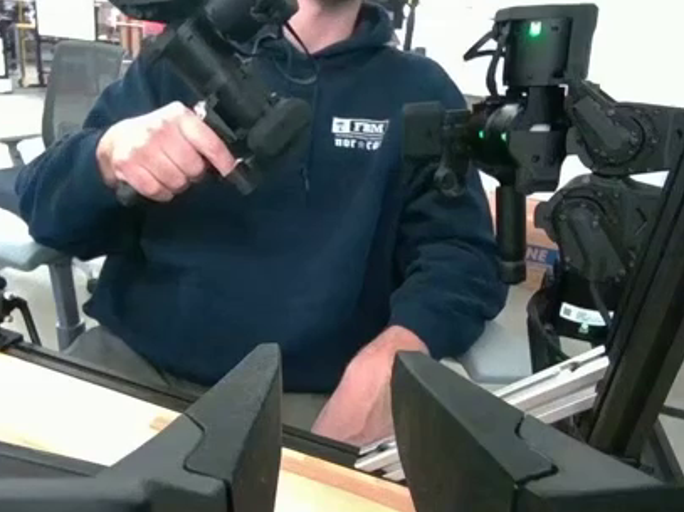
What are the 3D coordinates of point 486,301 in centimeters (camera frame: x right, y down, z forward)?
(18.1, 5.8, 70.9)

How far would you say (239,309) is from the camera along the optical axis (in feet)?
2.121

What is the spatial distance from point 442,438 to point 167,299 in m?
0.629

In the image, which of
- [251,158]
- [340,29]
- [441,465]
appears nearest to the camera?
[441,465]

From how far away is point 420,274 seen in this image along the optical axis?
0.699 metres

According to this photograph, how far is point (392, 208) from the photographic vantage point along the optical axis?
70.5 cm

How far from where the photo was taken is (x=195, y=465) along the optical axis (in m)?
0.059

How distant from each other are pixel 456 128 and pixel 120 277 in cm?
47.4

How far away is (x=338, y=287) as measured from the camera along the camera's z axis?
2.190ft

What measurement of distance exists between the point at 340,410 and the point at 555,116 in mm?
355

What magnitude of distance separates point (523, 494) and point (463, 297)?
643 mm

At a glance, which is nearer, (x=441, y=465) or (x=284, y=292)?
(x=441, y=465)

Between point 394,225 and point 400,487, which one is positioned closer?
point 400,487

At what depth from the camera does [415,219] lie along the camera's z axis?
0.731 meters

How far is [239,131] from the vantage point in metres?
0.418

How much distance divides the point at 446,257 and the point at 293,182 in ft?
0.728

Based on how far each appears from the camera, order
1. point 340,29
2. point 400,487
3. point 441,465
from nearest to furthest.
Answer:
point 441,465
point 400,487
point 340,29

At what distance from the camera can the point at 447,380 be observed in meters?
0.088

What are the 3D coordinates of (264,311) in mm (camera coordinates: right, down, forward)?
(-94, 67, 649)

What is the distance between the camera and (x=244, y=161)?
423mm

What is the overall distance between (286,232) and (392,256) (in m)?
0.163

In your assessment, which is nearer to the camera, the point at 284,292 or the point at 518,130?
the point at 518,130

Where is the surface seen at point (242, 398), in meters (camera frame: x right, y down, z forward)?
(-0.015, 0.021, 0.078)
